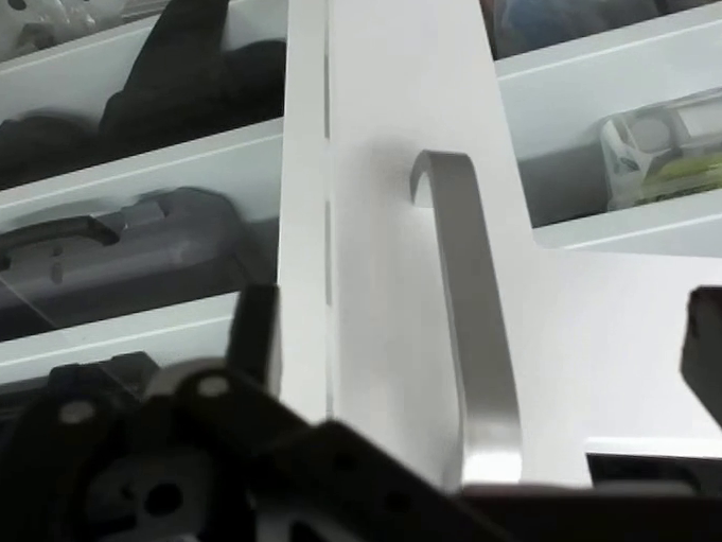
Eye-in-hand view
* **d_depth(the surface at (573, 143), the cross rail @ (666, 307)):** 53.7cm
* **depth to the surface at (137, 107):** 90.2cm
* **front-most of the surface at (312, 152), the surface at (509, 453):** The surface at (509, 453)
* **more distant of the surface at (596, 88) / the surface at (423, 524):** The surface at (596, 88)
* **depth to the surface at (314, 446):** 9.5cm
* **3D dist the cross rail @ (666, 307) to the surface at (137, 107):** 77.4cm
